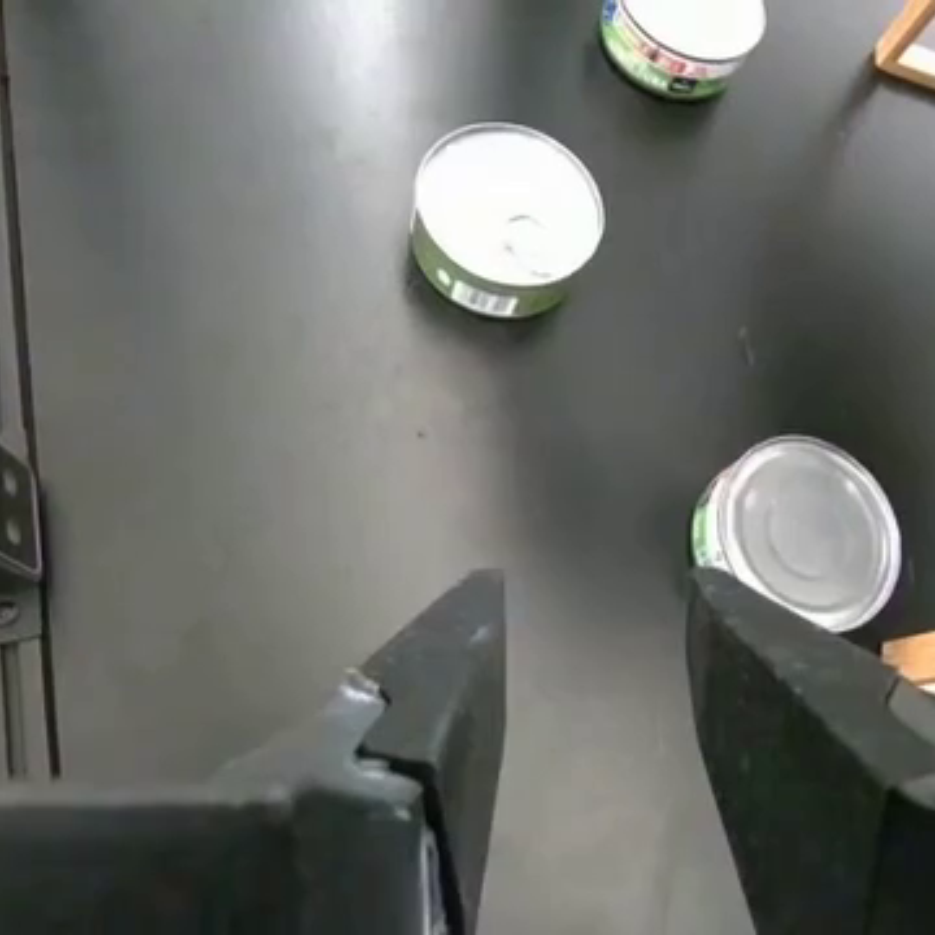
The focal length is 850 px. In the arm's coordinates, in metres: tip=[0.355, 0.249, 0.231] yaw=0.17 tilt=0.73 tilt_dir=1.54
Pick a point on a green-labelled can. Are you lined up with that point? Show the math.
Green-labelled can: at (676, 42)
Where the gripper would land, going straight down: (447, 718)
Error right in the picture ≈ 0.106 m
Error up in the picture ≈ 0.337 m
Picture right, in the arm's axes = (cos(yaw), sin(yaw)) = (cos(0.17), sin(0.17)) = (0.986, 0.169)
Picture up, in the arm's axes = (-sin(yaw), cos(yaw)) = (-0.169, 0.986)
Move = error right · picture right + error up · picture up = 0.106 · (0.986, 0.169) + 0.337 · (-0.169, 0.986) = (0.048, 0.350) m
New position = tip + move = (0.355, 0.249) + (0.048, 0.350) = (0.403, 0.599) m
Length of the move = √(0.048² + 0.350²) = 0.353 m
Lined up (within 0.02 m)? 0.353 ≥ 0.02, so no
